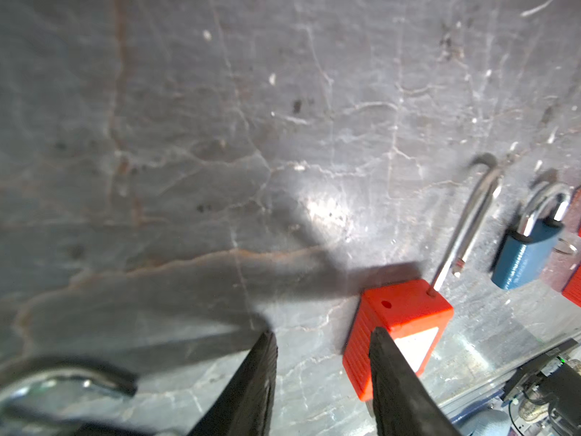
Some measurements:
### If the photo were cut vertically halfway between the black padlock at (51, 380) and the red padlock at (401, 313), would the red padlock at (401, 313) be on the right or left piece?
right

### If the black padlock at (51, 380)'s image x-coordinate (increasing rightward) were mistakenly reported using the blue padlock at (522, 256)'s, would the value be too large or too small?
too large

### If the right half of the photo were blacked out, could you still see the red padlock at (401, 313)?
no

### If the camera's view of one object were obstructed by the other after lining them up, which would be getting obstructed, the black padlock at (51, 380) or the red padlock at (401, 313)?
the red padlock

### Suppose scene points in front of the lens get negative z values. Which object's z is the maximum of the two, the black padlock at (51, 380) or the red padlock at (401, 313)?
the black padlock

